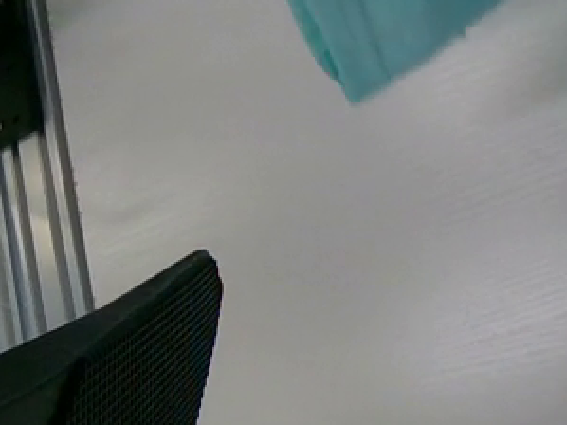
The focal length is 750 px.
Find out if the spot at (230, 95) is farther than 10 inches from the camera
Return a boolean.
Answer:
true
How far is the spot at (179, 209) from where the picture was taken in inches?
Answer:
19.1 inches
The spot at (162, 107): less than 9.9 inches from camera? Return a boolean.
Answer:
false
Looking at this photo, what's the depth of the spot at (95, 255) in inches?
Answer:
20.7 inches
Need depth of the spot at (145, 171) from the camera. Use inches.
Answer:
19.8 inches
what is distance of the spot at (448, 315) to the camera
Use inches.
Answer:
14.6 inches
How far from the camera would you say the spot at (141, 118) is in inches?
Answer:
20.0 inches
